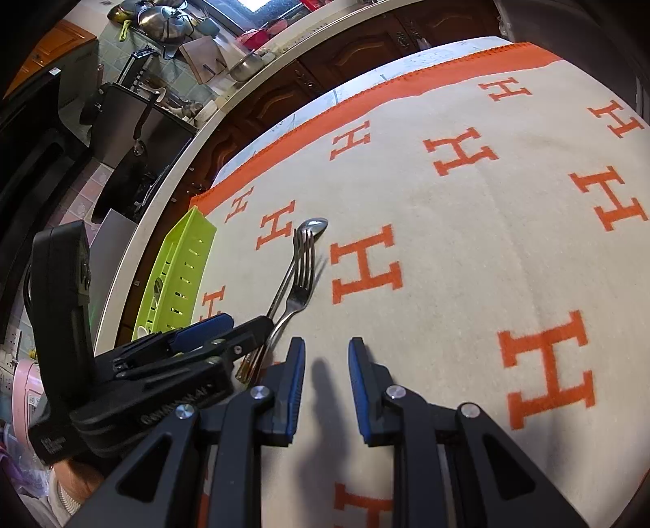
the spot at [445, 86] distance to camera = 7.0 inches.
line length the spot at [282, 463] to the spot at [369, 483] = 2.3 inches.
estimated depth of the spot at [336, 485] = 3.8 inches.
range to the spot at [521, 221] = 3.9 inches.
